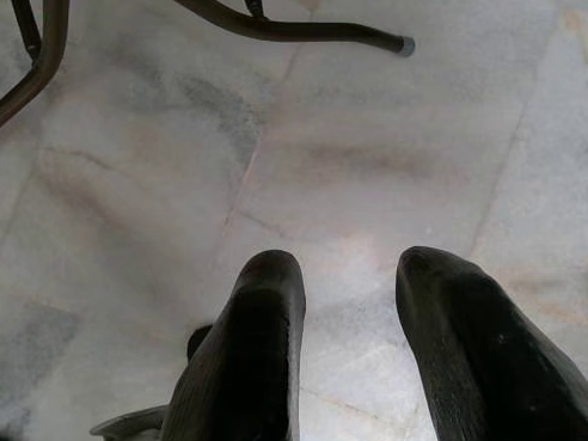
**Question:** What is the Euclidean distance between the black table legs at (x=216, y=10) and point (x=135, y=400)?
**Answer:** Around 48.3 cm, point to point.

**Question:** Quick one: depth of the black table legs at (x=216, y=10)?
**Answer:** I'd estimate 47.4 cm.

**Question:** camera to point (x=161, y=196) distance pls
**Answer:** Point (x=161, y=196) sits about 66.2 cm away.

**Question:** Taking depth into account, what's the distance between point (x=485, y=140) and point (x=224, y=326)?
**Answer:** About 68.4 cm.

**Question:** Please report the distance between the lens and point (x=240, y=236).
**Answer:** 65.5 cm, roughly.

**Question:** How far back from the lens is point (x=135, y=400)?
**Answer:** 62.2 cm or so.

**Question:** For this image, determine the depth of point (x=224, y=326).
**Answer:** 7.0 cm.

